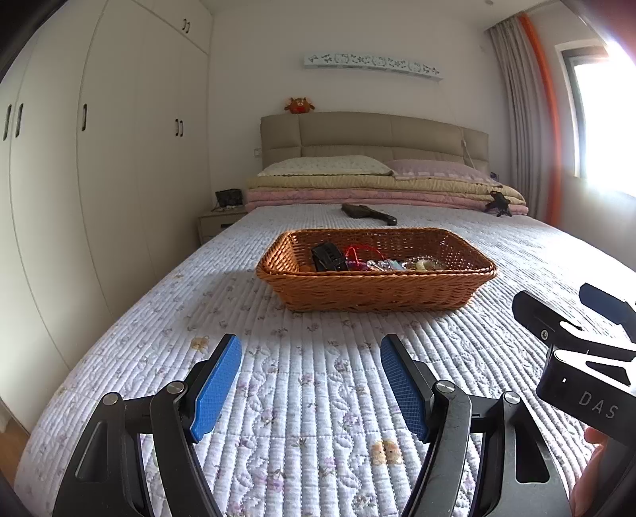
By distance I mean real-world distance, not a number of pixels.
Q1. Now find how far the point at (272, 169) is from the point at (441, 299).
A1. The distance is about 1.2 m.

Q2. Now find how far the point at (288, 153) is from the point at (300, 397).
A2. The distance is about 1.7 m.

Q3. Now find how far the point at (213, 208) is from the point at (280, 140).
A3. The distance is about 0.8 m.

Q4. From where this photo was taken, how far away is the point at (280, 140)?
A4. It's 1.6 m away.

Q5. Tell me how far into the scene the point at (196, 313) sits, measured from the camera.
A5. Close to 0.3 m.

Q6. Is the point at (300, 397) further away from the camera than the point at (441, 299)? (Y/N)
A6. N

